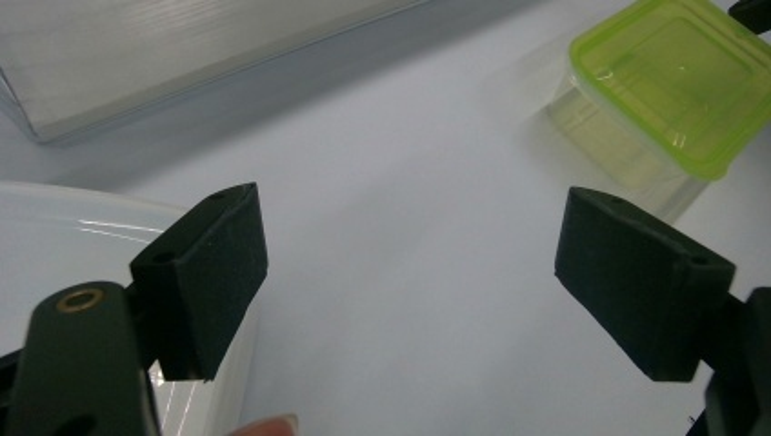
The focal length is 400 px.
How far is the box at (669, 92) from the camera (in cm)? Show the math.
Real span ≈ 11.5 cm
Endpoints: (600, 22), (733, 158)
Span in pixels = √((733 - 600)² + (158 - 22)²) = 190 px
Depth = focal length × real span / span in pixels = 400 × 11.5 / 190 = 24.2 cm
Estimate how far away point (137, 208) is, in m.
0.186
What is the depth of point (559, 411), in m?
0.190
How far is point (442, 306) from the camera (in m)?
0.203
